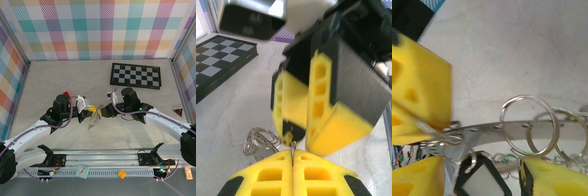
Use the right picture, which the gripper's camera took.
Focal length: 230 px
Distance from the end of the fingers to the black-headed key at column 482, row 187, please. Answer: 0.013 m
